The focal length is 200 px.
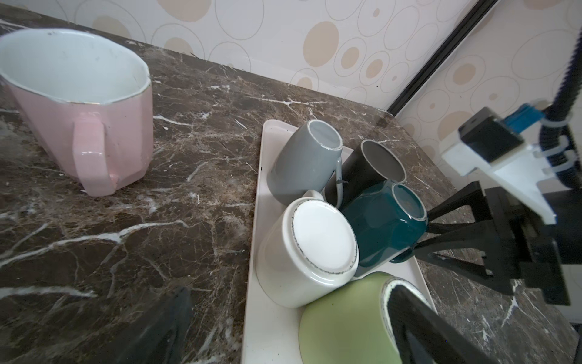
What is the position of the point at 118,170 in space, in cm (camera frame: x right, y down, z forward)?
(-15.5, -1.0, 18.6)

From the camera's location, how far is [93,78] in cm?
18.4

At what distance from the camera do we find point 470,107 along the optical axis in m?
0.63

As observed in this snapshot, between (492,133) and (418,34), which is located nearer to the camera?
(492,133)

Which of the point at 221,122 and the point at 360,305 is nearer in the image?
the point at 360,305

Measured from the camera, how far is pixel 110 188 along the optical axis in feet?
0.49

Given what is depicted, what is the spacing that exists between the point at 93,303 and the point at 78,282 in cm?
2.1

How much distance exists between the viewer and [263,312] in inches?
8.06

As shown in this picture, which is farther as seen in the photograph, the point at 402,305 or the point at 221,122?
the point at 221,122

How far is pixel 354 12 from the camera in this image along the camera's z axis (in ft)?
1.69

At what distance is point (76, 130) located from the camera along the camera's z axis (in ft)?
0.43

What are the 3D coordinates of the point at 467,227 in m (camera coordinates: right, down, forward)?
(0.170, 0.040, 0.193)

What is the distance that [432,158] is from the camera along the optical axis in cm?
72.7

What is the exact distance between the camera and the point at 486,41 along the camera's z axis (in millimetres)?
602

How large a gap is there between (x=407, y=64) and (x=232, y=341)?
854mm

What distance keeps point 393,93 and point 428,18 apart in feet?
0.73

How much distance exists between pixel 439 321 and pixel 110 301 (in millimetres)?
222

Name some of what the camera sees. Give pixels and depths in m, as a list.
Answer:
- pink mug [82, 104]: 0.132 m
- green mug [343, 325]: 0.157 m
